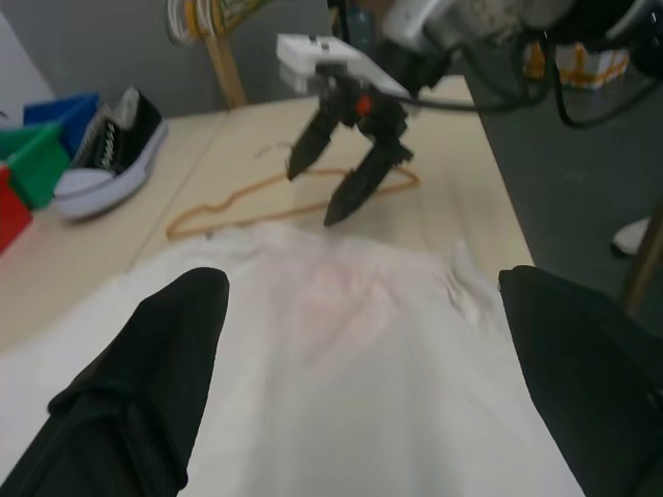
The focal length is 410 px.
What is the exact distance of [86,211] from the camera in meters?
0.494

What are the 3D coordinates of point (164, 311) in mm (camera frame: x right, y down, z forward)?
(-30, 11, 75)

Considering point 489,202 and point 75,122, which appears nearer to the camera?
point 489,202

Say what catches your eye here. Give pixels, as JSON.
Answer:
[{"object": "wire hanger", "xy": [281, 203]}]

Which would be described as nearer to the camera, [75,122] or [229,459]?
[229,459]

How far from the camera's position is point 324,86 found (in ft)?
0.925

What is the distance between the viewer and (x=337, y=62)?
0.271 metres

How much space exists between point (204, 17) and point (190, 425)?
23.95 inches

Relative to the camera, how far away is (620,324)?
67 millimetres

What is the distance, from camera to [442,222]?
37.6 cm

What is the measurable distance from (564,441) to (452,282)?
0.226 m

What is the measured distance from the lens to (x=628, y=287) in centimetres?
87.7

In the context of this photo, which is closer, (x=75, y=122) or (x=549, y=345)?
(x=549, y=345)

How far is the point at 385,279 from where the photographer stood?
1.040 feet

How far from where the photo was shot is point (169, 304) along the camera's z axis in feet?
0.253

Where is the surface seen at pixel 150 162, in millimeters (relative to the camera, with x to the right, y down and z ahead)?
(-262, -131, 599)

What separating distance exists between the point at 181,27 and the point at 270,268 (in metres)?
0.423

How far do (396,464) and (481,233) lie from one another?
0.717 ft
